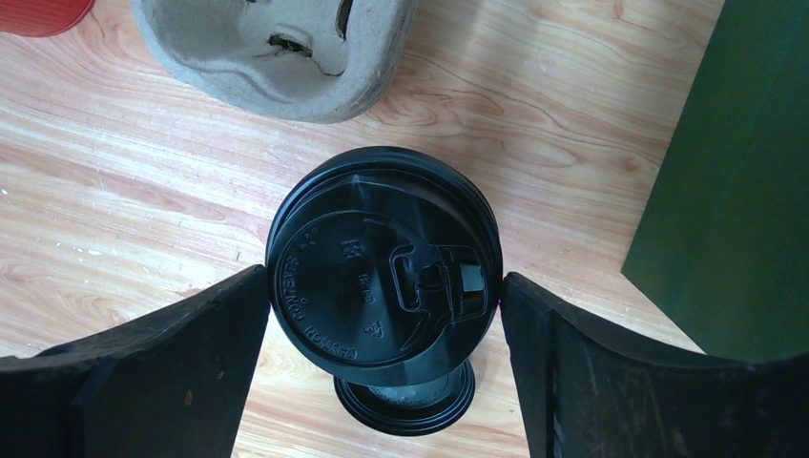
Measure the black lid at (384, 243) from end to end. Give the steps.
Real size ~ 8.4 cm
Opposite edges: (384, 147), (384, 385)
Size in pixels = 385 - 147 = 238 px
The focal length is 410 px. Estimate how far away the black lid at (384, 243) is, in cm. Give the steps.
Distance = focal length * real size / size in pixels = 410 * 8.4 / 238 = 14.5 cm
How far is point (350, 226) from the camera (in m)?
0.133
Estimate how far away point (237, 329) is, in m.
0.119
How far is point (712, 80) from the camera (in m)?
0.205
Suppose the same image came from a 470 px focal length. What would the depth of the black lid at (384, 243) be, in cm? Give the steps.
Distance = focal length * real size / size in pixels = 470 * 8.4 / 238 = 16.6 cm
